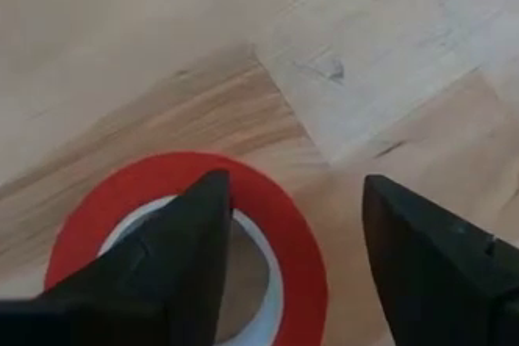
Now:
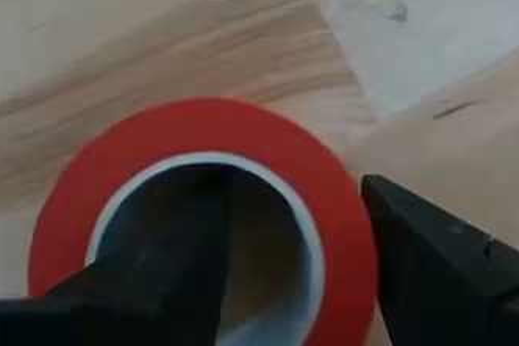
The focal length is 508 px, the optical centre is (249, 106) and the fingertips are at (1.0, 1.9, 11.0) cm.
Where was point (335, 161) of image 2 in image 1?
[290, 203]
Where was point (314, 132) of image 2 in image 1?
[273, 178]
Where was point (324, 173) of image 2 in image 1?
[281, 212]
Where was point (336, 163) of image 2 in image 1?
[292, 205]
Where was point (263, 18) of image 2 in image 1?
[224, 87]
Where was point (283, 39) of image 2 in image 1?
[242, 105]
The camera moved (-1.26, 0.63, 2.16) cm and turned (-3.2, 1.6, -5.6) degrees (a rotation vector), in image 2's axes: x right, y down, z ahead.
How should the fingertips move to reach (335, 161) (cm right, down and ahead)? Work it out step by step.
Same point in image 1: (290, 203)
Lens distortion: small
Corrected for the turn = (290, 203) rotated by (3.2, -1.6, 5.6) degrees = (267, 177)
Parallax in x = 267 − 335 = -68 px
Pixels from centre = 267 − 249 = 18 px
Depth = (focal length × move right − pixels from centre × move ahead) / parallax = (508 × (-1.26) − 18 × 2.16) / (-68) = (-640.08 − 38.88) / (-68) = -678.96 / (-68) = 10.0 cm
Right of the camera = (x − centre x) × depth / focal length = (335 − 249) × 10.0 / 508 = 1.7 cm
Down from the camera = (y − centre y) × depth / focal length = (161 − 106) × 10.0 / 508 = 1.1 cm
From the fingertips = (right, down, depth) − fingertips = (1.7, 1.1, 10.0) − (1.0, 1.9, 11.0) = (0.7, -0.8, -1.0) cm
Would closing now pinch that exact spot? maybe
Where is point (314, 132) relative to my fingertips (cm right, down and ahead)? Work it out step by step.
Same point in image 1: (273, 178)
Lens distortion: small
Corrected for the turn = (273, 178) rotated by (3.2, -1.6, 5.6) degrees = (253, 151)
Parallax in x = 253 − 314 = -61 px
Pixels from centre = 253 − 249 = 4 px
Depth = (focal length × move right − pixels from centre × move ahead) / parallax = (508 × (-1.26) − 4 × 2.16) / (-61) = (-640.08 − 8.64) / (-61) = -648.72 / (-61) = 10.6 cm
Right of the camera = (x − centre x) × depth / focal length = (314 − 249) × 10.6 / 508 = 1.4 cm
Down from the camera = (y − centre y) × depth / focal length = (132 − 106) × 10.6 / 508 = 0.5 cm
From the fingertips = (right, down, depth) − fingertips = (1.4, 0.5, 10.6) − (1.0, 1.9, 11.0) = (0.4, -1.4, -0.4) cm
Would closing now pinch that exact spot? maybe
